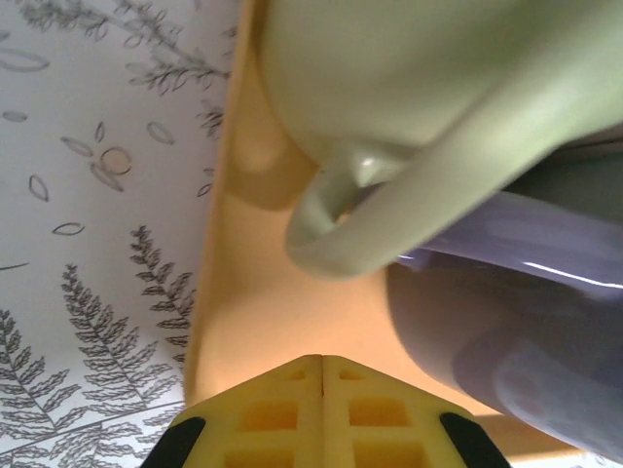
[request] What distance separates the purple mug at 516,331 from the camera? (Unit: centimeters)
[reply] approximately 9.2 centimeters
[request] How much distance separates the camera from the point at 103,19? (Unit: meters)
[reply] approximately 0.102 meters
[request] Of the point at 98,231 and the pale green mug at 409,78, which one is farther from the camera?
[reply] the point at 98,231
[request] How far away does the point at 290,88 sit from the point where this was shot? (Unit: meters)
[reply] approximately 0.103 meters
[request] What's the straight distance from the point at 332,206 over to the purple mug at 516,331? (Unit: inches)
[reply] approximately 2.2 inches
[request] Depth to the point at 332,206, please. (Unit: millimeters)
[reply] approximately 103 millimeters
